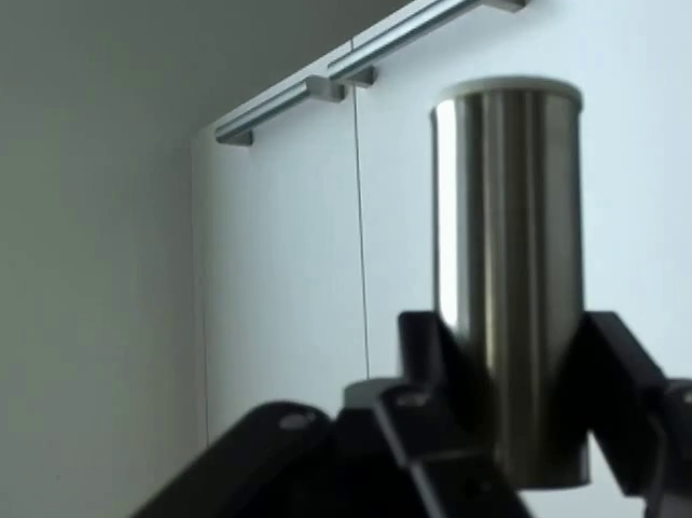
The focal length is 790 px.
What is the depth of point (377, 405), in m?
0.126
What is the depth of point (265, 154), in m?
0.720
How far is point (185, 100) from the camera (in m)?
0.927
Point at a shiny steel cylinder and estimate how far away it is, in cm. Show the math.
Position in the image: (509, 212)
Opposite edges: (434, 284), (582, 282)
Apparent size = sqrt((582 - 434)^2 + (284 - 282)^2) = 148 px
Real size: about 2.7 cm
Depth = focal length * real size / apparent size = 790 * 2.7 / 148 = 14.4 cm
